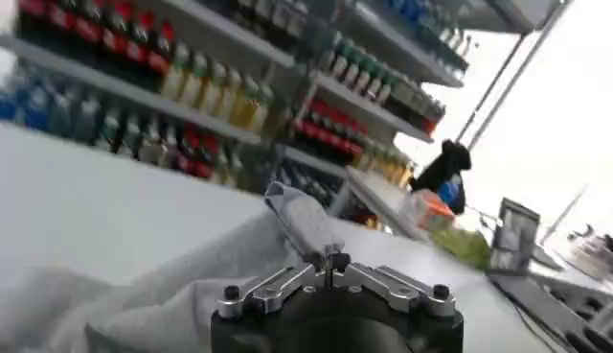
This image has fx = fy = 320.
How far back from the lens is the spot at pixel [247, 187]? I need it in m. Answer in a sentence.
It's 1.40 m away.
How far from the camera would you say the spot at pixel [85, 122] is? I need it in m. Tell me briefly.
Maybe 1.11 m.
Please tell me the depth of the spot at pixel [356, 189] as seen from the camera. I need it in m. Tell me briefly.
About 1.39 m from the camera.
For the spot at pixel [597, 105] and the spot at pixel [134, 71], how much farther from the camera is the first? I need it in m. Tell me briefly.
Something like 1.42 m.
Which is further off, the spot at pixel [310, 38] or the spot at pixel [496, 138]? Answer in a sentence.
The spot at pixel [496, 138] lies farther out.
